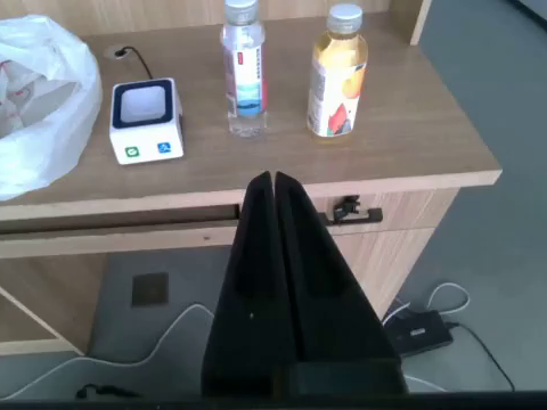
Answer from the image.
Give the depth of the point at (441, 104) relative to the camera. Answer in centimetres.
64.0 centimetres

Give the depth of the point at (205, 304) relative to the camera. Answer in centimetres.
106.0 centimetres

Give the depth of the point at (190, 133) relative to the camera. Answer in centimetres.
58.0 centimetres

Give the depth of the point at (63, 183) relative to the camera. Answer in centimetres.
49.8 centimetres

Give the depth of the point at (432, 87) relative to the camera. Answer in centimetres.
66.6 centimetres

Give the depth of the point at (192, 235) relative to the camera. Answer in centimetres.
58.5 centimetres

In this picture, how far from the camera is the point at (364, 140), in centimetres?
58.5 centimetres

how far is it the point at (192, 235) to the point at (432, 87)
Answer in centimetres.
48.4 centimetres

